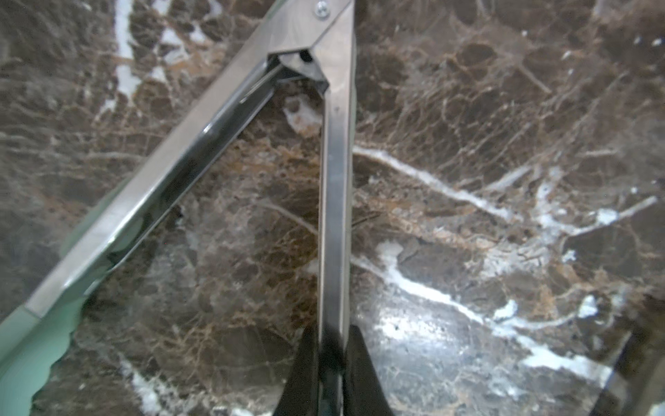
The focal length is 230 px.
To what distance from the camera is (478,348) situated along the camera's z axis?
105mm

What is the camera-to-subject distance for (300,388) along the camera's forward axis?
64 mm

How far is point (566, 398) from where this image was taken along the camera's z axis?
0.11m

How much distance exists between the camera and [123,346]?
97 millimetres

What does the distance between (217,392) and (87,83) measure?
0.418ft

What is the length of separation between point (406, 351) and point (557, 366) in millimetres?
74

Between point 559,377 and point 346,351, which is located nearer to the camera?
point 346,351

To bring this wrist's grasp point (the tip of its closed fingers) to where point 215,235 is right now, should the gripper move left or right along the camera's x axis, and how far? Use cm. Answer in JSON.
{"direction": "left", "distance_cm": 4.7}

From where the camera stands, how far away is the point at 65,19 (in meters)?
0.09

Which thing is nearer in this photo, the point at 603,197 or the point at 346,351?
the point at 346,351

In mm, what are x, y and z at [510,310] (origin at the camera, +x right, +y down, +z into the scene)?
(82, 44, 104)

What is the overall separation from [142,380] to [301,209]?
0.318ft

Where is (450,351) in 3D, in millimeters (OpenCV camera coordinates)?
(55, 61, 105)

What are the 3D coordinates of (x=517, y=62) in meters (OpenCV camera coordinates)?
(0.077, -0.055, 0.094)

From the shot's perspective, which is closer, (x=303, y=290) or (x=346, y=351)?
(x=346, y=351)

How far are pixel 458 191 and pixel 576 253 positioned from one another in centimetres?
6.2

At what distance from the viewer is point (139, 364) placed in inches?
3.87

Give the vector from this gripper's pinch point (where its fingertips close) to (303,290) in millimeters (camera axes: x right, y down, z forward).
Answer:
(-11, -17, 3)

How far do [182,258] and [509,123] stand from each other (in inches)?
5.70

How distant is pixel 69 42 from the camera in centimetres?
8.6

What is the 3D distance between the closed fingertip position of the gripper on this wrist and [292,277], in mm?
28

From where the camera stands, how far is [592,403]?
4.38 inches

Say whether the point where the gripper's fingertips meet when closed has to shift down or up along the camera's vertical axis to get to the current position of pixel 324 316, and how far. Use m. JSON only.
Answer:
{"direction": "up", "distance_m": 0.018}

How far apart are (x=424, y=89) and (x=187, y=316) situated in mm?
131

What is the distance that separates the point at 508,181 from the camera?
9.9 cm
